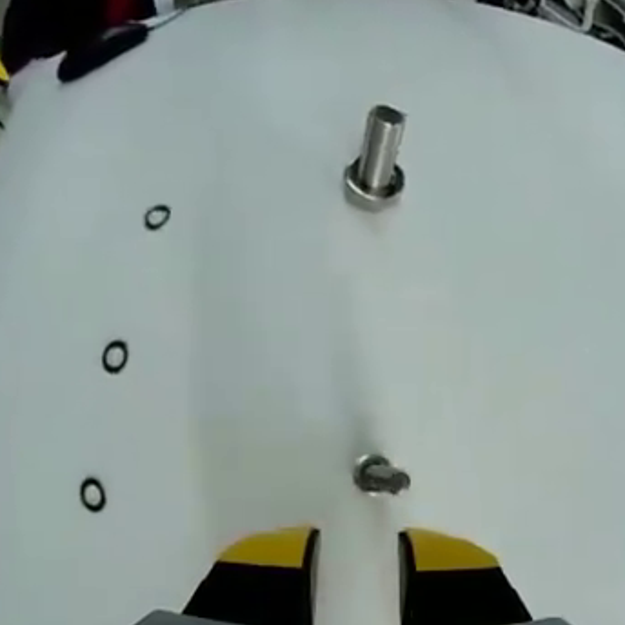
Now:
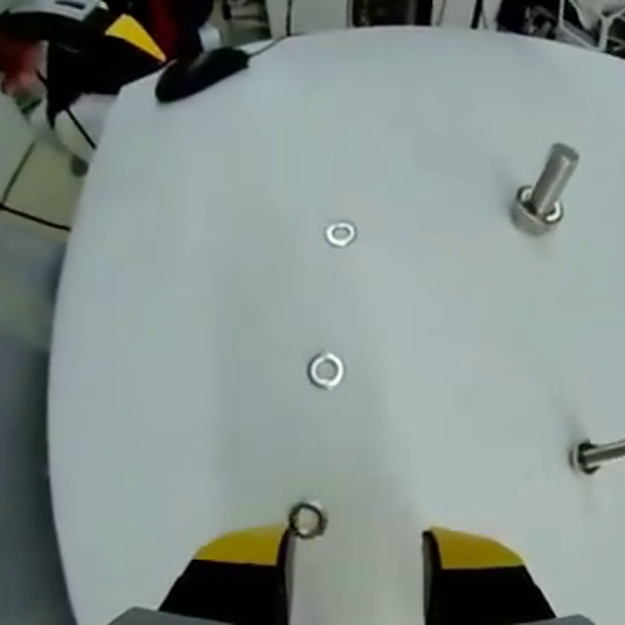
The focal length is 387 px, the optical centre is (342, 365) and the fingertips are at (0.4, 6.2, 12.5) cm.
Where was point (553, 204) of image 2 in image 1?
[387, 176]
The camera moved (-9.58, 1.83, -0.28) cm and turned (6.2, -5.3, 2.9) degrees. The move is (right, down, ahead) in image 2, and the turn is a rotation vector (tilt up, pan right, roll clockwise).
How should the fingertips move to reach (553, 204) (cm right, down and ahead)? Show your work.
Match in image 1: (387, 176)
Lens distortion: too large to triangulate
Estimated depth ≈ 20.6 cm
Right of the camera ≈ 13.5 cm
Down from the camera ≈ -10.3 cm
From the fingertips = (right, down, depth) − fingertips = (13.5, -10.3, 20.6) − (0.4, 6.2, 12.5) = (13.1, -16.5, 8.1) cm
Between the fingers? no
